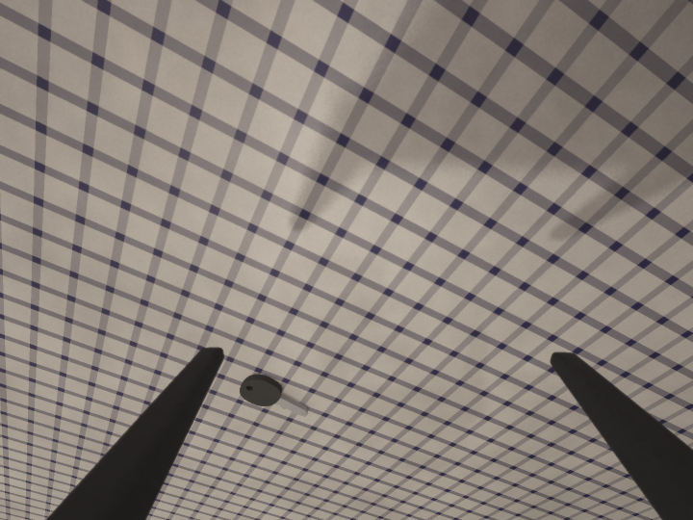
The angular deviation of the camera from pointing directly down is 32 degrees.
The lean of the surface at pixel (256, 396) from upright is 90 degrees.
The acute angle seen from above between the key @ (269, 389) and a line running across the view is 38 degrees.
